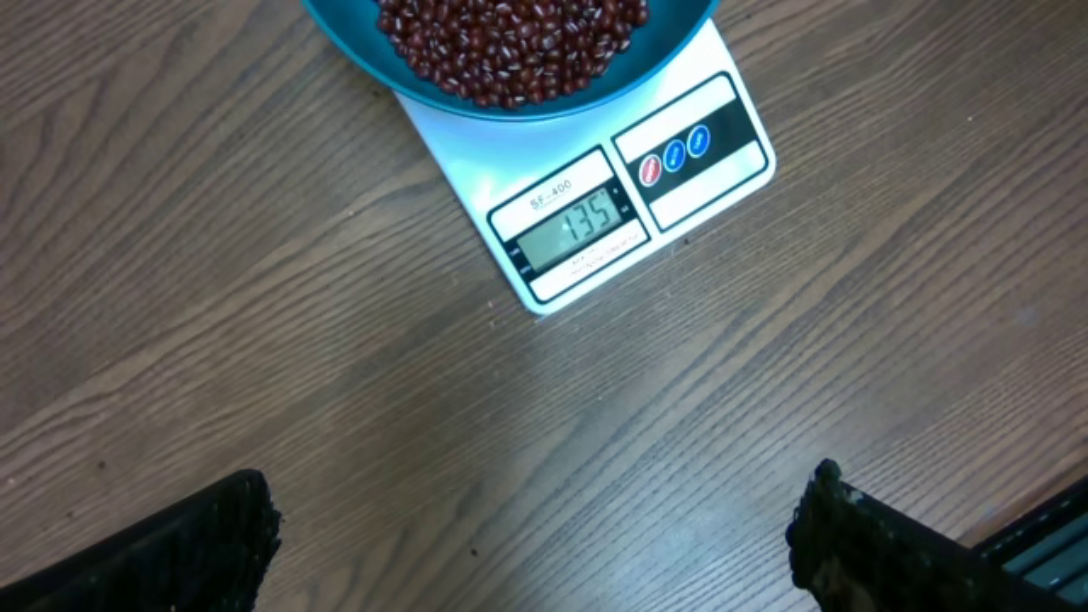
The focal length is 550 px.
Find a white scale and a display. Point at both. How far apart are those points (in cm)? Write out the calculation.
White scale: at (587, 186), depth: about 28.0 cm
Display: at (580, 223), depth: about 28.5 cm
Gap in the image plane: about 1.8 cm
Depth gap = 28.5 - 28.0 = 0.5 cm
Straight-line distance = sqrt(gap in the image plane^2 + depth gap^2) = sqrt(1.8^2 + 0.5^2) = 1.9 cm
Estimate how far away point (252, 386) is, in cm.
29.9
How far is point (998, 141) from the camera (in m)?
0.31
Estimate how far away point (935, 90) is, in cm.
30.6
